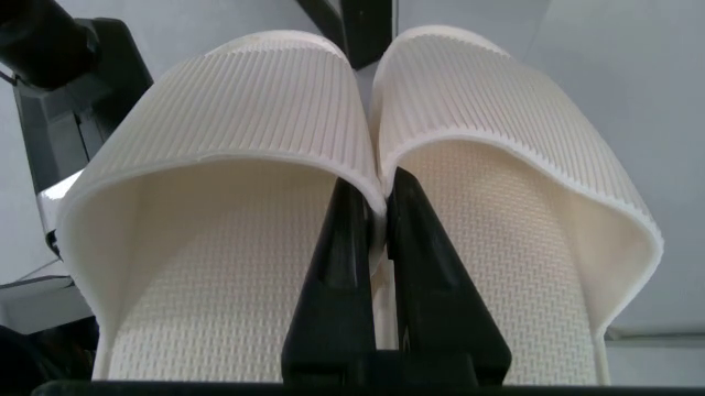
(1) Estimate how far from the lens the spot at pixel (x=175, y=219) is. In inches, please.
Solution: 6.5 inches
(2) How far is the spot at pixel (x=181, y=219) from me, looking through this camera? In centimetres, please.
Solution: 16.7 centimetres
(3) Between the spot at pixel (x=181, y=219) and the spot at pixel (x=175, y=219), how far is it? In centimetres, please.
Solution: 0.2 centimetres
